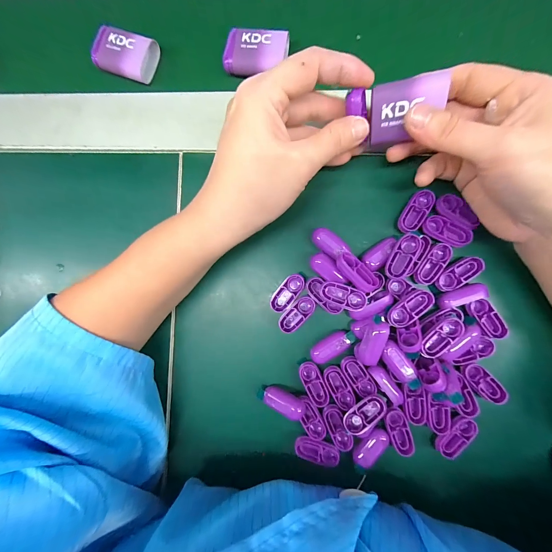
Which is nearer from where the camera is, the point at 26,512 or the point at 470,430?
the point at 26,512

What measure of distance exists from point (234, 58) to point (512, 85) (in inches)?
7.47

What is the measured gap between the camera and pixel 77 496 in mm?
144

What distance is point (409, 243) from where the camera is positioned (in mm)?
192

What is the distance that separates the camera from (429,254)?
0.196m

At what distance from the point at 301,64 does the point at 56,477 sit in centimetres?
26.0

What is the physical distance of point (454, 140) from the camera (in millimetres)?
149

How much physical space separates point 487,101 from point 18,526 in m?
0.336

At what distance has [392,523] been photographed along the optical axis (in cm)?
16.2

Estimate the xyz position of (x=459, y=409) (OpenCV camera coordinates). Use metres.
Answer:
(0.135, 0.099, 0.194)

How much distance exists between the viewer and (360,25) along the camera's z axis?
79.1cm

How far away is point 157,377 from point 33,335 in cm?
9.0

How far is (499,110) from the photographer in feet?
0.506

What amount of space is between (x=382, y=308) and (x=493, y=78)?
0.493 feet

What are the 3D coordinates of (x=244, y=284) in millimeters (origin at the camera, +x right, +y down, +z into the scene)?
(-26, 7, 217)

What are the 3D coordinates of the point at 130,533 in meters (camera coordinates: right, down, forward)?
(-0.095, 0.168, 0.172)

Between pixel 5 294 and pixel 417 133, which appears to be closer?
pixel 417 133

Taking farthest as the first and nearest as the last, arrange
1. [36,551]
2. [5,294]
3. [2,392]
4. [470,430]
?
[5,294] → [470,430] → [2,392] → [36,551]

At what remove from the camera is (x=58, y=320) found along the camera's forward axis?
0.522 ft

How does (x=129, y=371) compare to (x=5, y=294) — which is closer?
(x=129, y=371)

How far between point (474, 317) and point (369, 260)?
8.3 cm

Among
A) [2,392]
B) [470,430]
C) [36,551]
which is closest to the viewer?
[36,551]

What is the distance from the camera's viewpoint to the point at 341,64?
147mm
